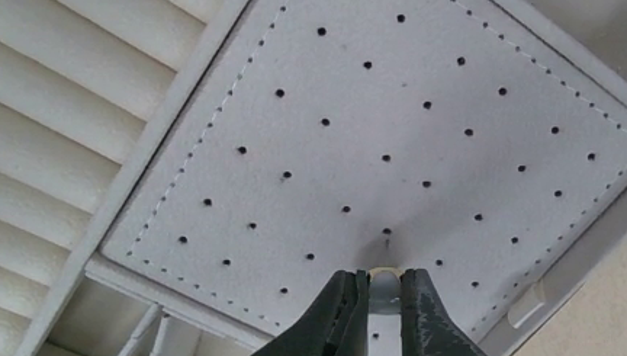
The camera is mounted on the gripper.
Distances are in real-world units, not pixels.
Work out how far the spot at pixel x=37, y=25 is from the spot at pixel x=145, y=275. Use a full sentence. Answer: The real-world distance between the spot at pixel x=37, y=25 and the spot at pixel x=145, y=275 is approximately 6.1 centimeters.
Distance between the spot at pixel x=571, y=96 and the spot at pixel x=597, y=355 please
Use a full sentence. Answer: The spot at pixel x=571, y=96 and the spot at pixel x=597, y=355 are 18.0 centimeters apart.
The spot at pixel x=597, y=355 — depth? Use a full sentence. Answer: The estimated depth of the spot at pixel x=597, y=355 from the camera is 26.7 centimeters.
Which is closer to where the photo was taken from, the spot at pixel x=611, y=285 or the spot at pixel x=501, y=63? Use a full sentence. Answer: Of the spot at pixel x=501, y=63 and the spot at pixel x=611, y=285, the one nearer the lens is the spot at pixel x=501, y=63.
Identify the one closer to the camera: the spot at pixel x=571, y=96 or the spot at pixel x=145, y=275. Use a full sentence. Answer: Of the spot at pixel x=571, y=96 and the spot at pixel x=145, y=275, the camera is closer to the spot at pixel x=571, y=96.
